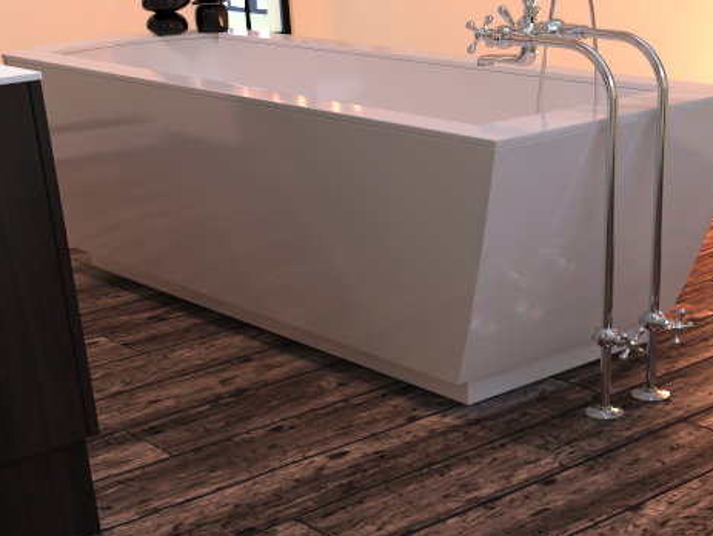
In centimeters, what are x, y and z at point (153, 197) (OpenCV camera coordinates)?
(-54, -18, 376)

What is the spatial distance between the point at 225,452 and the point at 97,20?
3407 mm

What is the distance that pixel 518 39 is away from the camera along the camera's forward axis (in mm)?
2944

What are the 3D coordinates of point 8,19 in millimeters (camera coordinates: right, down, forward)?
(-1371, -968, 5679)

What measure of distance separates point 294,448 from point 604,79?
1.00 metres

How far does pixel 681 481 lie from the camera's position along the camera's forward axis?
2658 mm

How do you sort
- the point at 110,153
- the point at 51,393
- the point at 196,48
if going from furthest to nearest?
the point at 196,48 → the point at 110,153 → the point at 51,393

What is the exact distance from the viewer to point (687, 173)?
3095mm

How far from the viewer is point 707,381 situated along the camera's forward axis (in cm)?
318

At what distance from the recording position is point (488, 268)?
9.19 ft

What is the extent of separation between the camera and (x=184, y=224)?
3680 mm

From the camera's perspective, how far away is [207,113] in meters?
3.43

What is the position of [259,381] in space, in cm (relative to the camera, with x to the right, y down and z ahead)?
(-24, 28, 333)

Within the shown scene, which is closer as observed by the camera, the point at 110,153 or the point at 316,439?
the point at 316,439

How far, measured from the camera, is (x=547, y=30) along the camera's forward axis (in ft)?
10.0

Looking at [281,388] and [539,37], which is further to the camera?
[281,388]

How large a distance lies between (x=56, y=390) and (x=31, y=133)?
45cm

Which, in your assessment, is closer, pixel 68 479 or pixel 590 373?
pixel 68 479

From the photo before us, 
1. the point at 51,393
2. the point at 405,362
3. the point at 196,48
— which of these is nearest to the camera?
the point at 51,393

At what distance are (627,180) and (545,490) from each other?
729mm

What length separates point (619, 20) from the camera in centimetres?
524

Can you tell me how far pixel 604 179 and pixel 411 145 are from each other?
42 cm

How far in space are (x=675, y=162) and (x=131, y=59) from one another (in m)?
2.04
